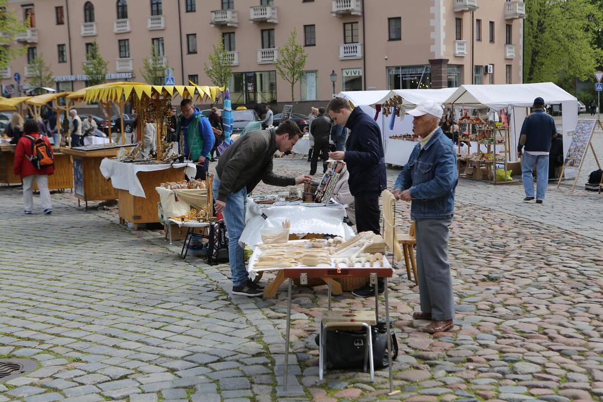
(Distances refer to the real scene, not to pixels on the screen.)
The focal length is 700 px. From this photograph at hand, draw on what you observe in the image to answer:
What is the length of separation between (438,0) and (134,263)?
129ft

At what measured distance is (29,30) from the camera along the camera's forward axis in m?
57.9

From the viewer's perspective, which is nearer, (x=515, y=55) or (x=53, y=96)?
(x=53, y=96)

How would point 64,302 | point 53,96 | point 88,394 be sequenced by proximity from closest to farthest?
point 88,394 < point 64,302 < point 53,96

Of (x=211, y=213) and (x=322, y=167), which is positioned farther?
(x=322, y=167)

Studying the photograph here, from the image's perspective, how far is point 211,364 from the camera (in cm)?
520

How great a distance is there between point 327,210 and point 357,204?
679 mm

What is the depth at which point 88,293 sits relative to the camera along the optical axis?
24.5 feet

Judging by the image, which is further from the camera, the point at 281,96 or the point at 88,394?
the point at 281,96

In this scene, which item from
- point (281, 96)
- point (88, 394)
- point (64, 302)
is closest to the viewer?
point (88, 394)

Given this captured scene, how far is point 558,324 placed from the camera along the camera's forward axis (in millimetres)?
5938

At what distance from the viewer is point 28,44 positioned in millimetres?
58594

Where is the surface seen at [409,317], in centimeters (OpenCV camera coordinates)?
(96, 104, 624)

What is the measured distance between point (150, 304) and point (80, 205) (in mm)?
8514

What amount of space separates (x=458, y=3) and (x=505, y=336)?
141ft

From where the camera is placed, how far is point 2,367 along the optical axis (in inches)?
209

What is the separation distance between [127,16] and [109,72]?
4.59 metres

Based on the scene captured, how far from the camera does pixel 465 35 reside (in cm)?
4688

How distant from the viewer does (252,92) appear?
5169 centimetres

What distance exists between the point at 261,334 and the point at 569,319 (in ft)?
8.75

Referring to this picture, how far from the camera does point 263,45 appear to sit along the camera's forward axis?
167ft

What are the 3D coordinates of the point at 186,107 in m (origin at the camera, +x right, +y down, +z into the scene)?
(-1.85, -1.50, 11.27)

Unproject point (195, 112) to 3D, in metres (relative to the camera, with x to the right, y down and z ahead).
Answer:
(-1.76, -1.46, 11.62)
